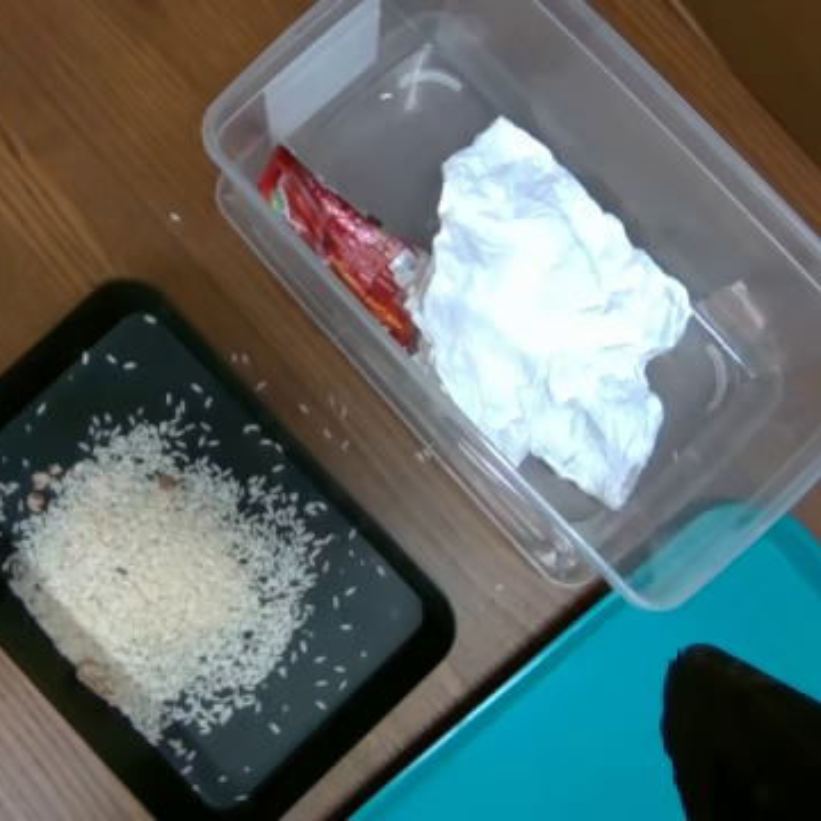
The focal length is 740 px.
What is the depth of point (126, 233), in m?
0.445
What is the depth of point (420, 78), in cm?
45.3
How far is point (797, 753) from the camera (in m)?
0.071
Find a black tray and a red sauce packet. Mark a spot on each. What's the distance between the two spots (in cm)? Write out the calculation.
Black tray: pixel (381, 637), depth ~ 42.5 cm
Red sauce packet: pixel (370, 261), depth ~ 43.1 cm
Gap in the image plane ~ 21.7 cm
Depth gap = 43.1 - 42.5 = 0.6 cm
Total distance = sqrt(gap in the image plane**2 + depth gap**2) = sqrt(21.7**2 + 0.6**2) = 21.7 cm
